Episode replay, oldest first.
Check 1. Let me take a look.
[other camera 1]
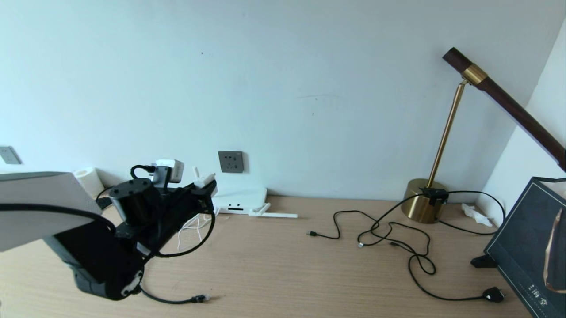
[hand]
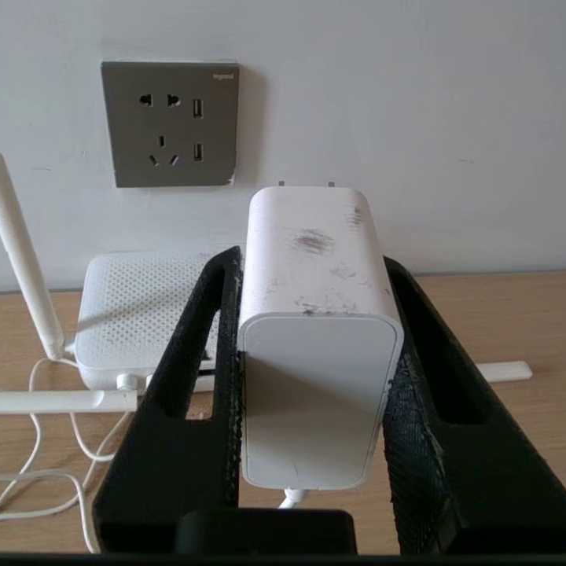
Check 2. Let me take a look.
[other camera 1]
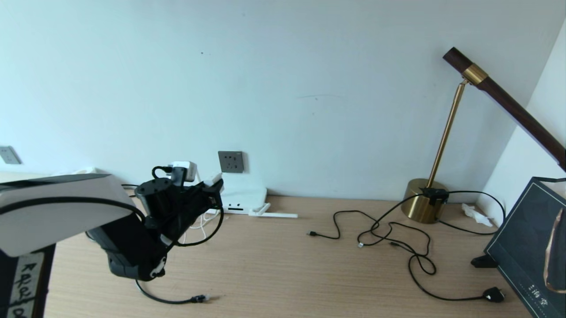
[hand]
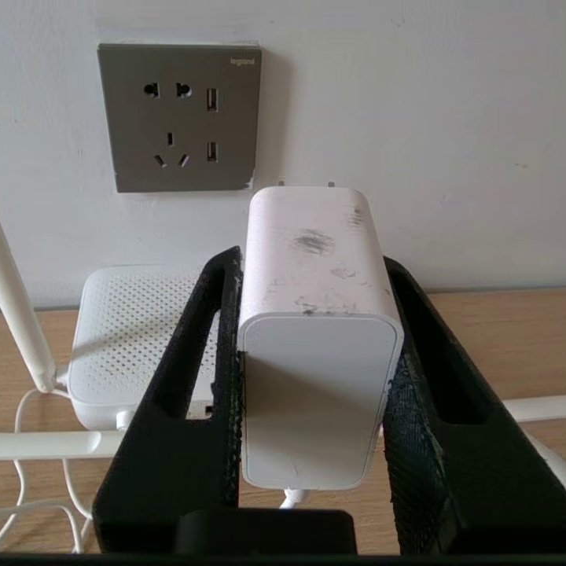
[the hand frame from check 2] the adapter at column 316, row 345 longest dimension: 3 inches
